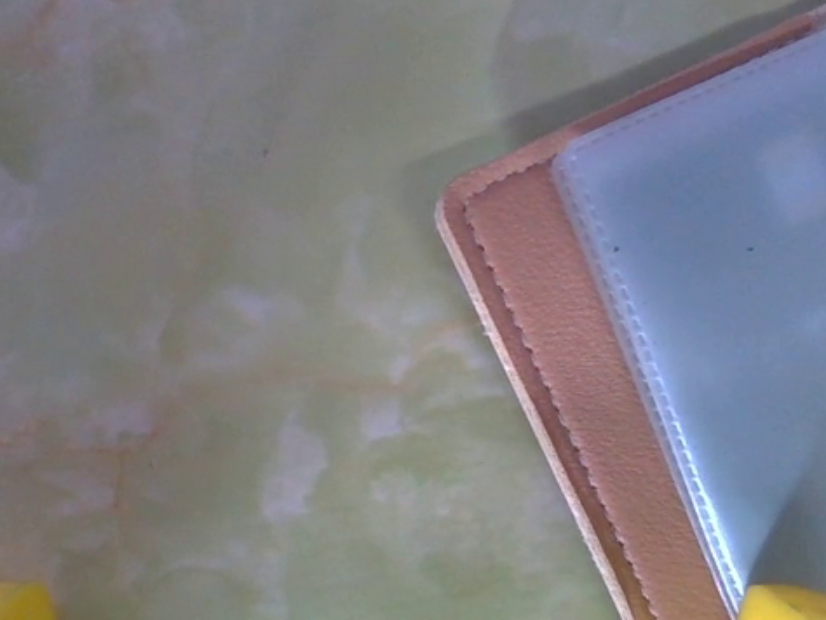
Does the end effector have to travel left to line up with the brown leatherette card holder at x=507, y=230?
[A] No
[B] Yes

A

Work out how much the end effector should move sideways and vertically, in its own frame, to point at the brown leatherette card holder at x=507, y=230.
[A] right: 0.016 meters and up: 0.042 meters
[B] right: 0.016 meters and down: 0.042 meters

A

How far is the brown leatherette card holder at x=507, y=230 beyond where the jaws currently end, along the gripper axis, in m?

0.025 meters

